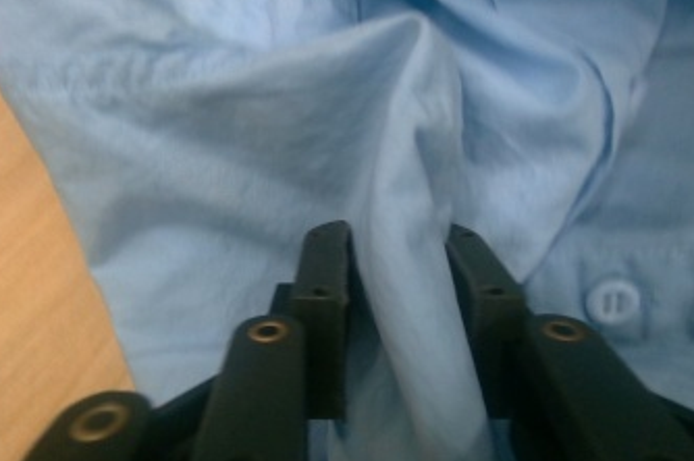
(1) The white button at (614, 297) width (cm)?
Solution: 1.1 cm
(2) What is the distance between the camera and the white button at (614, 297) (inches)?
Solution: 3.8 in
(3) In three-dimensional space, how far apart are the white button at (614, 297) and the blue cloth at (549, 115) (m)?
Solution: 0.044 m
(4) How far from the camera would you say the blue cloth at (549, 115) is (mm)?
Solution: 106 mm
